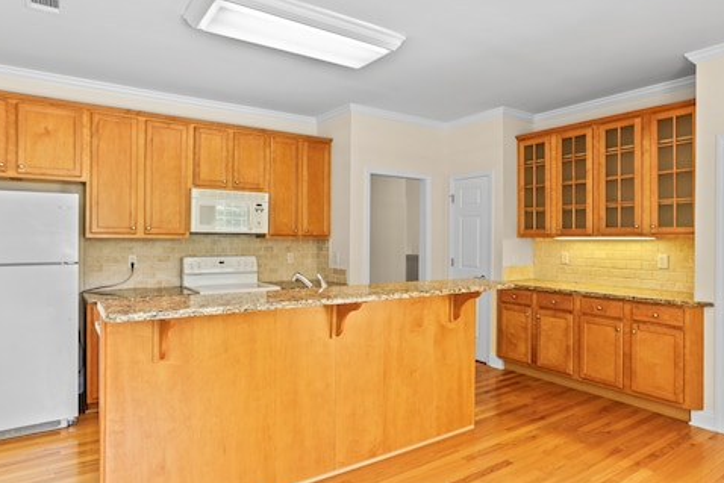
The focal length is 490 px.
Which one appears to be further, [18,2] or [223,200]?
[223,200]

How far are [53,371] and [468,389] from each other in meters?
2.89

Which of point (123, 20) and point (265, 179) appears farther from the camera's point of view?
point (265, 179)

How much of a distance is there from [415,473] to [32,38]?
3.69 metres

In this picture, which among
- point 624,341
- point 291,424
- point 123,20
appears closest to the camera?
point 291,424

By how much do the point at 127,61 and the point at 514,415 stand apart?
3945 mm

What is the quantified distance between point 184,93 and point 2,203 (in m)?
1.84

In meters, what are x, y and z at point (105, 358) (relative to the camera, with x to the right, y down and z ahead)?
(-1.08, 0.49, 2.01)

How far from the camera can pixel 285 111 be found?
5117mm

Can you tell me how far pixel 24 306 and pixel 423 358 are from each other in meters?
2.70

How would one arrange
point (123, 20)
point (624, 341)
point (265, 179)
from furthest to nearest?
point (265, 179) → point (624, 341) → point (123, 20)

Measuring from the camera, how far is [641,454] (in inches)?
121

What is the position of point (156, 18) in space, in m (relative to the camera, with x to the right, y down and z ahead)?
(-1.25, -1.35, 3.00)

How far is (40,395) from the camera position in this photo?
3265mm

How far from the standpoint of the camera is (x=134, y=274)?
14.1 feet

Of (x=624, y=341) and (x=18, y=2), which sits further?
(x=624, y=341)

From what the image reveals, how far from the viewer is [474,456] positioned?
298 cm

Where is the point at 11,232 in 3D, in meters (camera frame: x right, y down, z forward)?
(-2.34, -0.06, 3.20)

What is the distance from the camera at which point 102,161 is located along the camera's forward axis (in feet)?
12.9

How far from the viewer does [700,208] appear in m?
3.64

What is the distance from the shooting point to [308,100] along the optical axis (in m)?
4.73

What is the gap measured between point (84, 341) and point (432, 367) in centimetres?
279

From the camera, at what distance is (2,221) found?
125 inches
